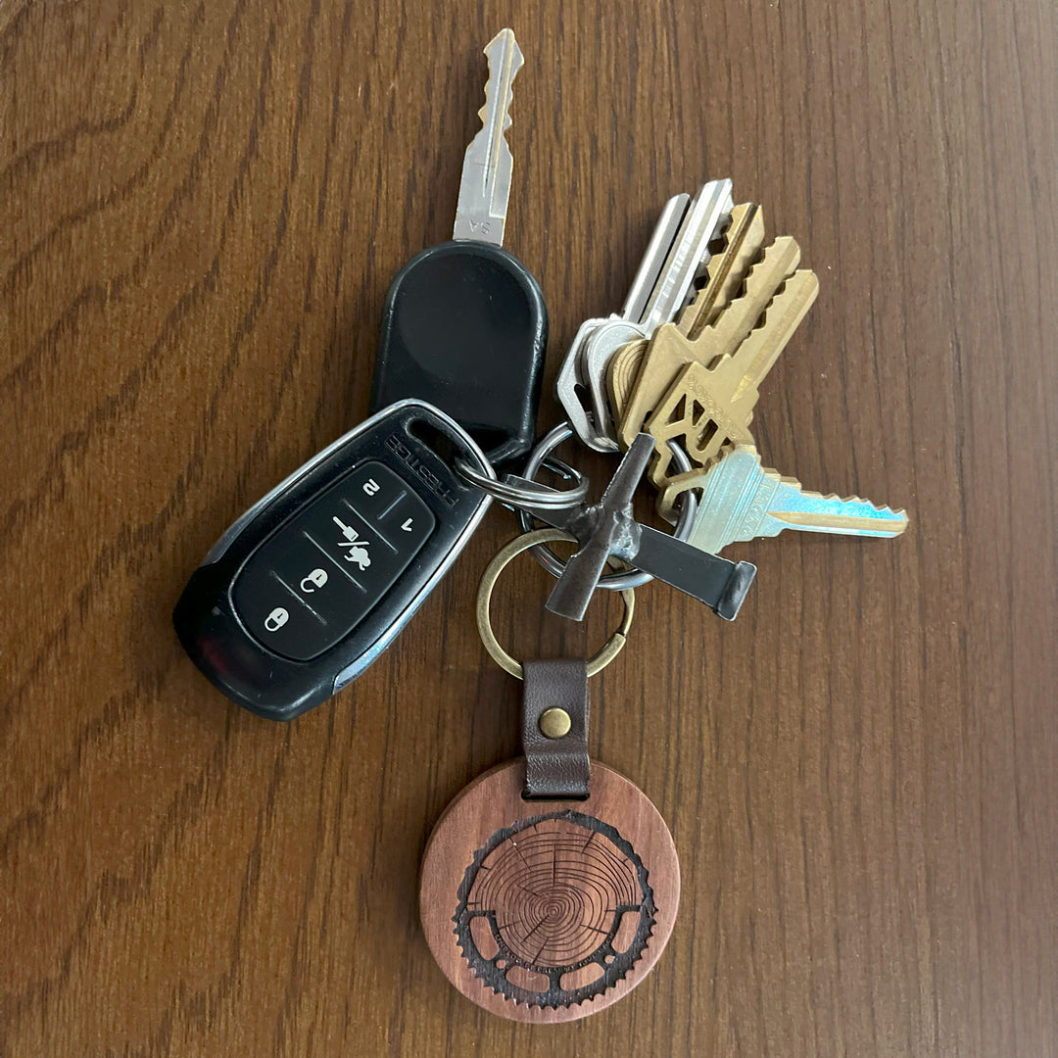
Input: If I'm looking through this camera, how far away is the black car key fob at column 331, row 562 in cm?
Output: 26.1
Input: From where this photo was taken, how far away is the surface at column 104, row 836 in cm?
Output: 27.0
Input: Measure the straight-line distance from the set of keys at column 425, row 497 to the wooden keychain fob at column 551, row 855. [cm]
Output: 7.8
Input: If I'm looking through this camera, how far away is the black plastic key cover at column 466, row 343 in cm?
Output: 26.9
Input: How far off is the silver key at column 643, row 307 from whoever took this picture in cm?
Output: 27.9
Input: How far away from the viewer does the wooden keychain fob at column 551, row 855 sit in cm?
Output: 27.7
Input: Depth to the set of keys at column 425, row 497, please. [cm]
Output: 26.2
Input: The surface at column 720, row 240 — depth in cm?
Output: 28.3
